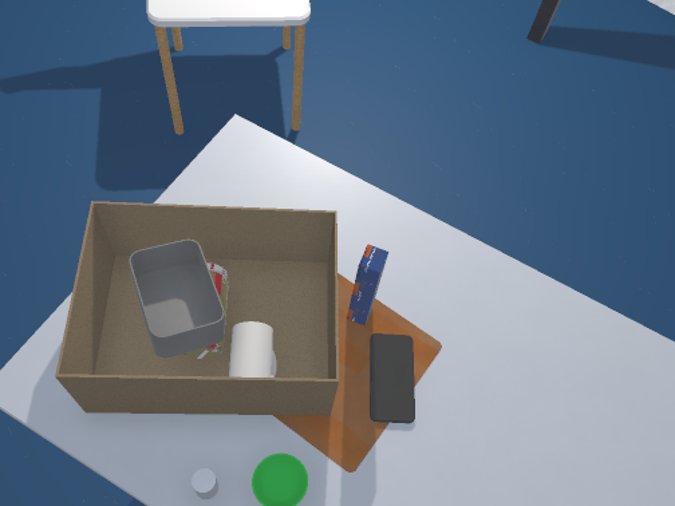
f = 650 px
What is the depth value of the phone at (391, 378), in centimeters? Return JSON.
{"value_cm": 112.8}

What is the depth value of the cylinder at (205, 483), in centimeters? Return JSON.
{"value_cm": 97.0}

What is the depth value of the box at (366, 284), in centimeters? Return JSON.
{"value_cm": 105.9}

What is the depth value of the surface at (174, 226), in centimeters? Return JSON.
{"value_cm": 113.1}

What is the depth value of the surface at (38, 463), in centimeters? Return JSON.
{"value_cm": 159.2}

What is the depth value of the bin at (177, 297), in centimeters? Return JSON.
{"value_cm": 108.5}

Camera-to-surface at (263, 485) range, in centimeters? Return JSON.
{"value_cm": 102.3}

